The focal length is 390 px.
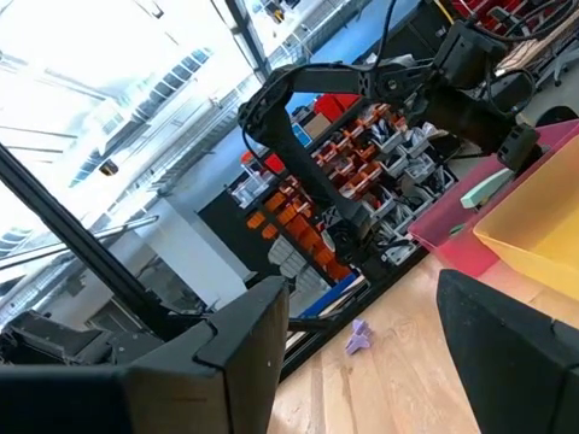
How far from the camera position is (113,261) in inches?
29.07

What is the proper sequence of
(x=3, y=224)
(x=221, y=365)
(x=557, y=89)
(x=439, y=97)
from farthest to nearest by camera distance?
(x=3, y=224), (x=557, y=89), (x=439, y=97), (x=221, y=365)

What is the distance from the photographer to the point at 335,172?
7.704 feet

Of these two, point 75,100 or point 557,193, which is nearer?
point 557,193

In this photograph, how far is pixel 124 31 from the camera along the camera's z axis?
364.1cm

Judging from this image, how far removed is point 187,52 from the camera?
4296 millimetres

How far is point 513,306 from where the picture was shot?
75mm

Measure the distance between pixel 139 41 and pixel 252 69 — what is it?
1373 millimetres

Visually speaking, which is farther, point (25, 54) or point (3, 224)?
point (3, 224)

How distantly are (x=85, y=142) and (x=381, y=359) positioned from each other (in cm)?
445.2

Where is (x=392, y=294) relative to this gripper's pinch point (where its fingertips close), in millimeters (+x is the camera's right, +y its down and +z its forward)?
(162, 118, 563)

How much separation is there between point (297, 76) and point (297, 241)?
220.6 centimetres

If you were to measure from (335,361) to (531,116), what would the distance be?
398.0 cm

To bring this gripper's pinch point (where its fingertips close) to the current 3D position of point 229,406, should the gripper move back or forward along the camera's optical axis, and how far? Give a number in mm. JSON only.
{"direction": "back", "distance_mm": 47}

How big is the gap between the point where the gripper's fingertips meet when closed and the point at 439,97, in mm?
479

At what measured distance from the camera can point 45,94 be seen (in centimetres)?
361.0

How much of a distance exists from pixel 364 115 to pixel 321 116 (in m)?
0.26

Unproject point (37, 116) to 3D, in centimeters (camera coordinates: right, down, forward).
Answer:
(-226.1, -91.1, 372.1)

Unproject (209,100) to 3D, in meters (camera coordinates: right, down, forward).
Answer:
(-0.938, -1.384, 4.737)

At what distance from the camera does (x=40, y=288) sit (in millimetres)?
4904

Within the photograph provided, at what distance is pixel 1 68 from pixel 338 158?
270.6cm

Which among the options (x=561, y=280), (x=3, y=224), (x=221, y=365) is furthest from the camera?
(x=3, y=224)

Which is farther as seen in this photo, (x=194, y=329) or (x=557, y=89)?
(x=557, y=89)

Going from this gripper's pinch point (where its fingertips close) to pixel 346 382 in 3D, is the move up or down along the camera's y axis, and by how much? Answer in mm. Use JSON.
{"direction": "down", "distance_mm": 216}

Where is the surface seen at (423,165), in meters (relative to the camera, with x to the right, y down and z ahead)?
(0.800, -0.304, 2.245)

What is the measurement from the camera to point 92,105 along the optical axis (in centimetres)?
407.7

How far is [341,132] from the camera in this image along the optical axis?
2.29m
